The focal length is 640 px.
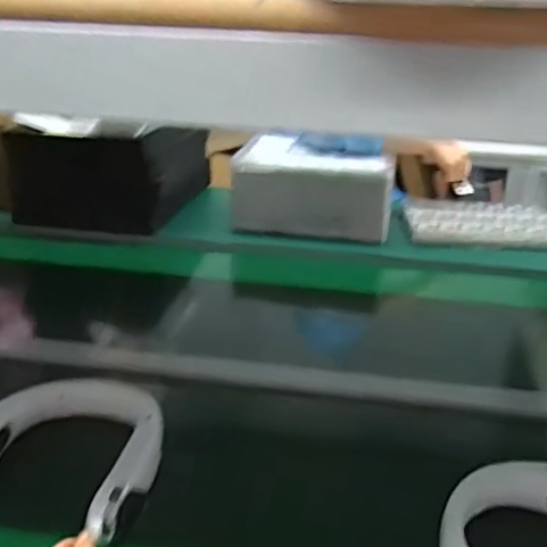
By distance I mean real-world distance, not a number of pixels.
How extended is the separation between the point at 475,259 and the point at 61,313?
0.90m

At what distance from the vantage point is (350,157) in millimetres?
1334

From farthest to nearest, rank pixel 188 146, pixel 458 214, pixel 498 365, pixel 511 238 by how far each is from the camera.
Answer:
pixel 498 365 > pixel 188 146 > pixel 458 214 > pixel 511 238

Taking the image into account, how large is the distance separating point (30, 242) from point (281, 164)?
565 mm

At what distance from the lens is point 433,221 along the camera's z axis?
132.8 cm

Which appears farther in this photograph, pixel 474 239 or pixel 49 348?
pixel 49 348

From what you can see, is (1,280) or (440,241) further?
(1,280)

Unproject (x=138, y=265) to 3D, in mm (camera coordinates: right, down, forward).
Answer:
(-298, -19, 1428)

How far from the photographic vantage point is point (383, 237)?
4.208 feet

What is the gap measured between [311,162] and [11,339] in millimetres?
761

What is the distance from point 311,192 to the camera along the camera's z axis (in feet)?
4.15

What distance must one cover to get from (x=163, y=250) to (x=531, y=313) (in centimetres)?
102.8

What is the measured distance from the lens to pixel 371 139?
1349 mm

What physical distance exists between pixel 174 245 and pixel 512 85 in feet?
2.55

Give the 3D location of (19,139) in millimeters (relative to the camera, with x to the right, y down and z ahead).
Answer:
(-513, -273, 1306)

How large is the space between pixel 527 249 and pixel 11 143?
106.1 cm

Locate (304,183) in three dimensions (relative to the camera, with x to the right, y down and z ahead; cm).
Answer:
(6.1, -17.9, 126.2)

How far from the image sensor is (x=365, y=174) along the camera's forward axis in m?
1.23

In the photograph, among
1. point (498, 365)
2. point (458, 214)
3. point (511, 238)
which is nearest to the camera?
point (511, 238)

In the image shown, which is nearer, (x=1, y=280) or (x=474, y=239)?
(x=474, y=239)

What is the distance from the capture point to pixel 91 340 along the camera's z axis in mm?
1459

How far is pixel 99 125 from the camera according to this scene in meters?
1.25

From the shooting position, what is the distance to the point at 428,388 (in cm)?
182.7
